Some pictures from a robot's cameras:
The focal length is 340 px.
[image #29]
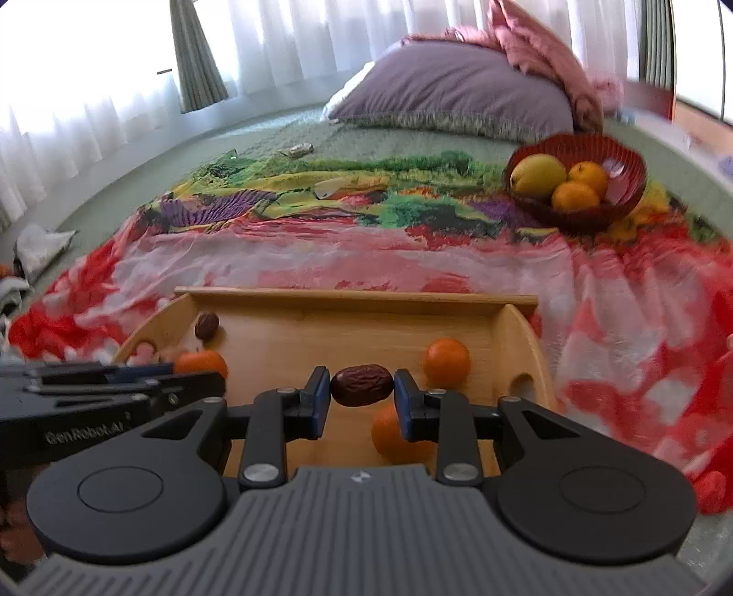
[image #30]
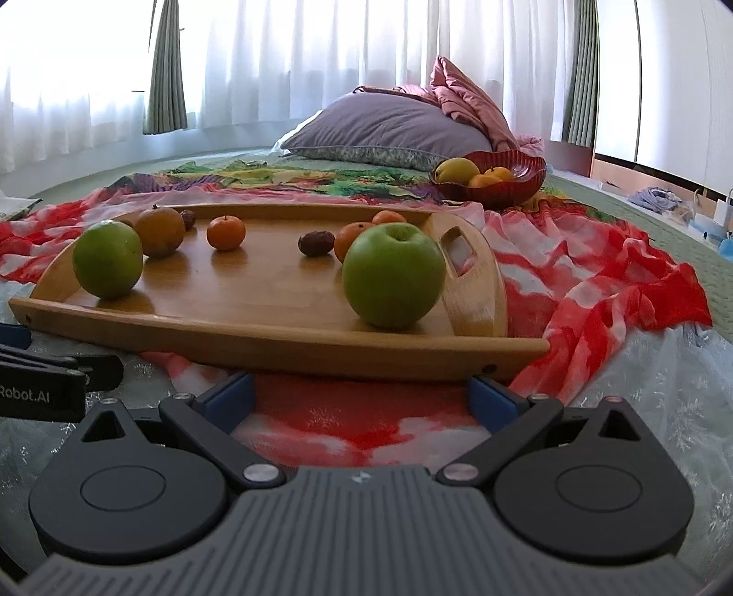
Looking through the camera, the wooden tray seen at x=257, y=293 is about 225 mm away.
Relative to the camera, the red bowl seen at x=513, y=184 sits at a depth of 471 mm.
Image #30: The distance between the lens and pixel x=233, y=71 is 1422 mm.
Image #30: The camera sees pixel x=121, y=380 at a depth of 143 mm.
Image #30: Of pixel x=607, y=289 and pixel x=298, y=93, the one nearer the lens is pixel x=607, y=289.
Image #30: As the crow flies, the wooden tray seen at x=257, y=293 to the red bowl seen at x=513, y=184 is 425 mm.
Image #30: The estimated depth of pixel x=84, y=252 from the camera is 177 mm.
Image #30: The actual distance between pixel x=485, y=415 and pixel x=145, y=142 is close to 2000 mm.
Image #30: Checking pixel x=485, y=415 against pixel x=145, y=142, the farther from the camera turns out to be pixel x=145, y=142.
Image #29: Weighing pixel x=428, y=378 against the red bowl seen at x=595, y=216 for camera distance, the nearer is pixel x=428, y=378.
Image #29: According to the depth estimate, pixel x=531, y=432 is 68 mm from the camera.
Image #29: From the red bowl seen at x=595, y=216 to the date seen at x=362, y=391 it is 361 mm.
